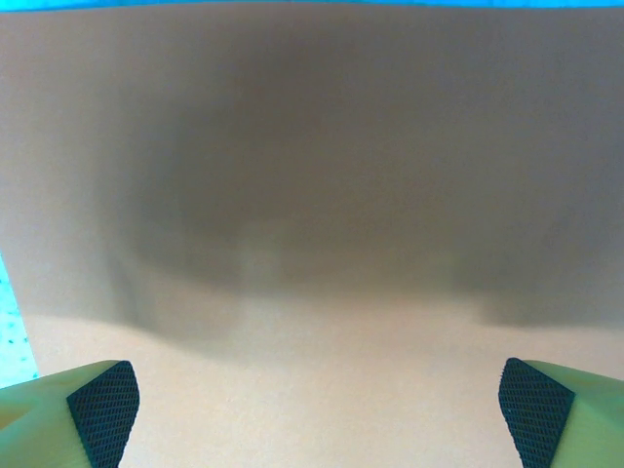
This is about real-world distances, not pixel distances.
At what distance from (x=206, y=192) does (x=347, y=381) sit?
70mm

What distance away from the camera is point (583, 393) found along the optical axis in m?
0.070

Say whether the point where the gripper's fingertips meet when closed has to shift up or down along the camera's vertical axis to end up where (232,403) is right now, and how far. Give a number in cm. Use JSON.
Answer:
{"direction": "down", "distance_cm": 1.8}

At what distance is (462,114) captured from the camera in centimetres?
8.9

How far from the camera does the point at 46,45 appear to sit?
0.085m

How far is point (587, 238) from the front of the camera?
99 mm

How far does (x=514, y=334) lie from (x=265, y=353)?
73 millimetres

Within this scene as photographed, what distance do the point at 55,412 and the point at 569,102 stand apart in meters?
0.123

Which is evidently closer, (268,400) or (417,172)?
(417,172)

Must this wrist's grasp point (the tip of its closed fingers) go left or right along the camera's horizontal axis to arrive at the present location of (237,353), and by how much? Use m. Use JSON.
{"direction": "left", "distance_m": 0.024}

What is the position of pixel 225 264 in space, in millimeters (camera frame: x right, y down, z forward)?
(-24, 7, 104)

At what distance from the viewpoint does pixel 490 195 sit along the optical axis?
95mm

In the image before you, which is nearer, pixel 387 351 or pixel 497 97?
pixel 497 97

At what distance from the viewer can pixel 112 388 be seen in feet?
0.273

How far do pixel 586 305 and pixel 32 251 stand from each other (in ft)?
0.507

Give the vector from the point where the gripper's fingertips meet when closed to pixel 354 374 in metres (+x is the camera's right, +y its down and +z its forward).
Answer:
(0.011, 0.007, 0.023)

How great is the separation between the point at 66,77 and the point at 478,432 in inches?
6.07

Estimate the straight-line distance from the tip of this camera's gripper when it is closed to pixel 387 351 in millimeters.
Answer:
29

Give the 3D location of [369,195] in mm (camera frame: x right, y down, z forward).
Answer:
(14, -11, 96)

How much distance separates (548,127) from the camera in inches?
3.51

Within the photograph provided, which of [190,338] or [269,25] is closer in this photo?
[269,25]

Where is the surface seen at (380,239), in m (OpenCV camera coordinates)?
(0.018, 0.000, 0.100)

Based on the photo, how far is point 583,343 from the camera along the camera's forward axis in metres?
0.110

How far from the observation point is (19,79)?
88 mm

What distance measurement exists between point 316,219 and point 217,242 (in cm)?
2.7
